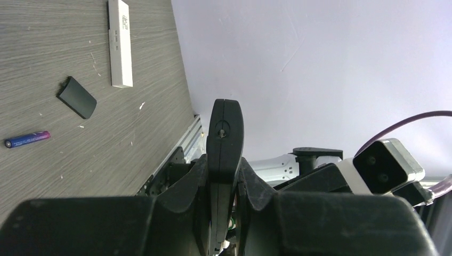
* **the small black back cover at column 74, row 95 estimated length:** 0.055 m.
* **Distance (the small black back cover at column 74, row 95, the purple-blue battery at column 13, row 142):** 0.102 m.
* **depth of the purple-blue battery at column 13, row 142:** 0.246 m.
